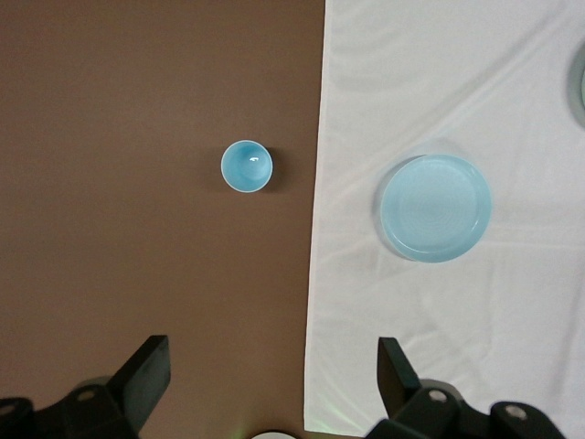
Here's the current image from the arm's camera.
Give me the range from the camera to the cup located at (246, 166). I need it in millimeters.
The depth is 603 millimeters.
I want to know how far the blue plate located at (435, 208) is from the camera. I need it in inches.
Approximately 23.8 inches.
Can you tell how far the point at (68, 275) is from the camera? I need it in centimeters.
About 65.4 centimeters.
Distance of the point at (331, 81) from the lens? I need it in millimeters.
Roughly 576 millimeters.
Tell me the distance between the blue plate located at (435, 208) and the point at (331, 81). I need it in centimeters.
~27.6 centimeters
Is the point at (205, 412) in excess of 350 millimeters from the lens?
yes
